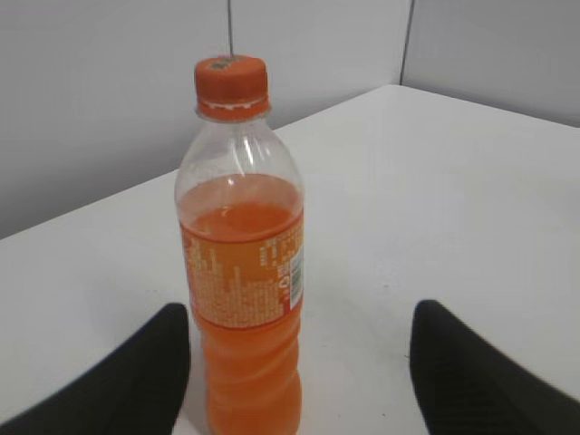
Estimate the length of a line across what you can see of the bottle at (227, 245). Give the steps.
Actual span: about 5.4 cm
Edges: (183, 245), (302, 245)
Span in pixels = 302 - 183 = 119 px
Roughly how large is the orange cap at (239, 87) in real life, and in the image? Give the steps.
Actual span: about 2.7 cm
Edges: (197, 91), (266, 85)
Span in pixels = sqrt((266 - 197)^2 + (91 - 85)^2) = 69 px
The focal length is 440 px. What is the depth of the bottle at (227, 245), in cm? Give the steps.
Distance = focal length * actual span / span in pixels = 440 * 5.4 / 119 = 20.0 cm
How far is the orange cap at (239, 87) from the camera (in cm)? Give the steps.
Distance = focal length * actual span / span in pixels = 440 * 2.7 / 69 = 17.2 cm
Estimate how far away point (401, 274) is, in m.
0.399
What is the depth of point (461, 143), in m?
0.632
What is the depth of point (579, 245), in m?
0.431
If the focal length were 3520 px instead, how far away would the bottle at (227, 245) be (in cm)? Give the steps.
Distance = focal length * actual span / span in pixels = 3520 * 5.4 / 119 = 159.7 cm
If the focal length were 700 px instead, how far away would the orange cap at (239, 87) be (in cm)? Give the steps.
Distance = focal length * actual span / span in pixels = 700 * 2.7 / 69 = 27.4 cm
